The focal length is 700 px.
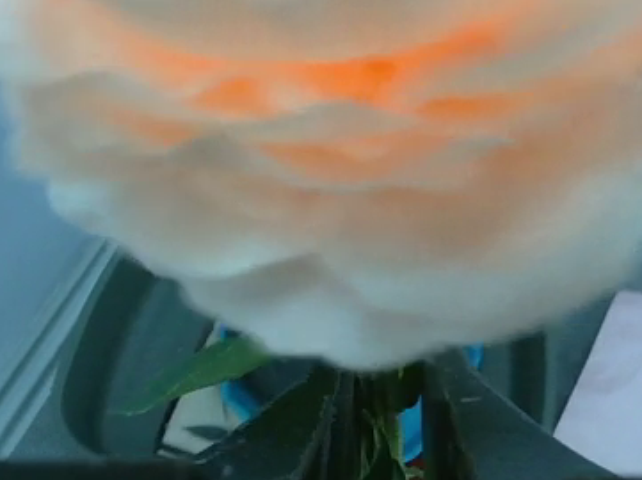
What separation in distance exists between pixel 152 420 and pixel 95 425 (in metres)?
0.040

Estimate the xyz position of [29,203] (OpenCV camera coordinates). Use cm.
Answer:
(-23.5, -2.9, 59.3)

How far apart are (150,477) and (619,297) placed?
2.056 feet

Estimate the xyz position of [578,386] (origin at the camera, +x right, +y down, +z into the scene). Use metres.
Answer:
(0.200, 0.114, 0.517)

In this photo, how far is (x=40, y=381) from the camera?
584mm

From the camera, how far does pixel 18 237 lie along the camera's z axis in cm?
59.2

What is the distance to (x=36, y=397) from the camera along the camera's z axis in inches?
22.63

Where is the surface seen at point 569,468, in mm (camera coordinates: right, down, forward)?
(27, 25, 74)

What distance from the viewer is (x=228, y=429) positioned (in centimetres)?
51.3

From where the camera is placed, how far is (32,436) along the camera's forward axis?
21.65 inches

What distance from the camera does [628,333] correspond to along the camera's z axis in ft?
1.832

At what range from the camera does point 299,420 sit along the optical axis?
9.5 cm

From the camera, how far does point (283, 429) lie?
0.091 metres

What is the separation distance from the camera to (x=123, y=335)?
0.584 m
